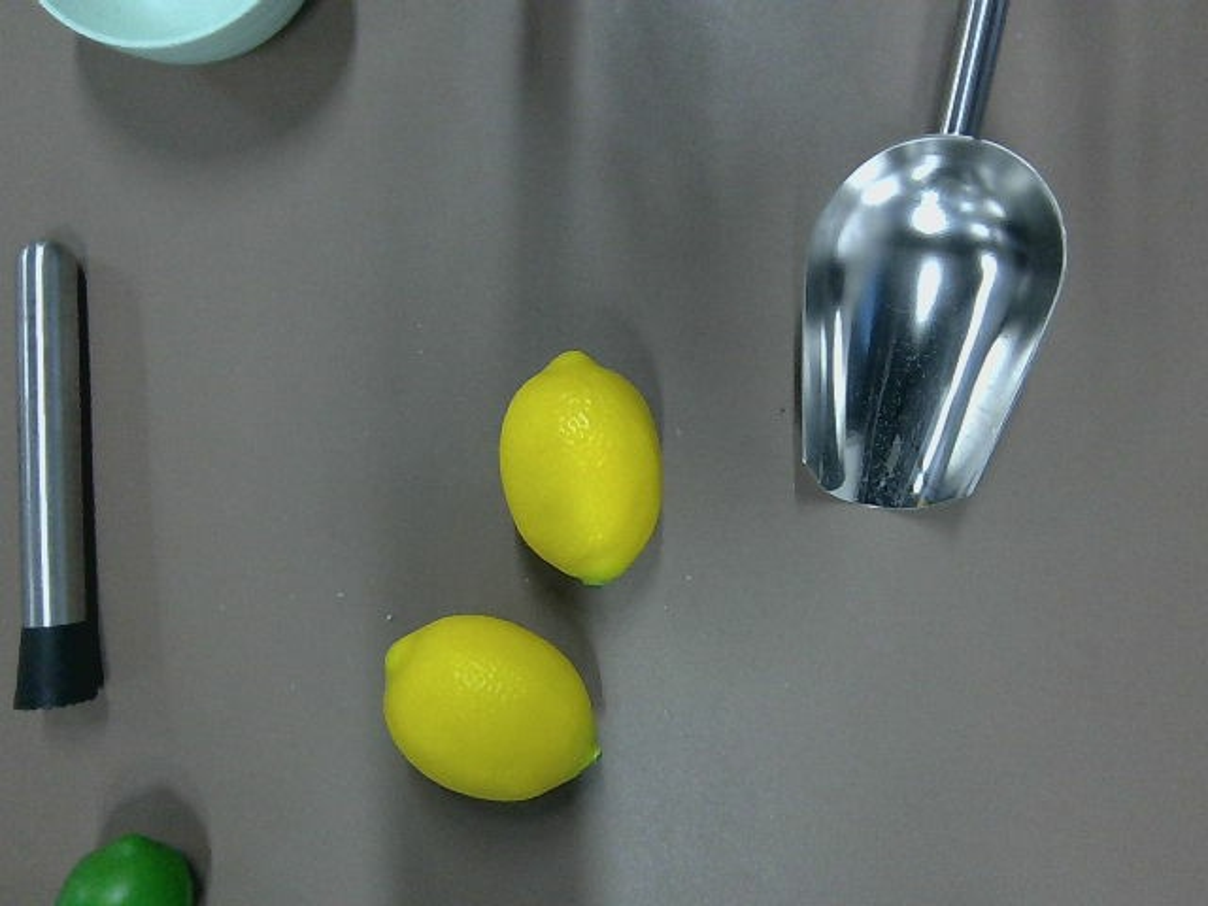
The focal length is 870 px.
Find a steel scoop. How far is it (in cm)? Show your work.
Position in the image: (937, 246)
Edges: (824, 210), (1054, 302)
Size in the image = √((1054 - 824)² + (302 - 210)²) = 248 px
Actual size ≈ 9.4 cm
Depth = focal length · actual size / size in the image = 870 · 9.4 / 248 = 33.0 cm
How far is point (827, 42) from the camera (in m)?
0.382
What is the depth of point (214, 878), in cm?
39.4
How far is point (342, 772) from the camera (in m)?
0.391
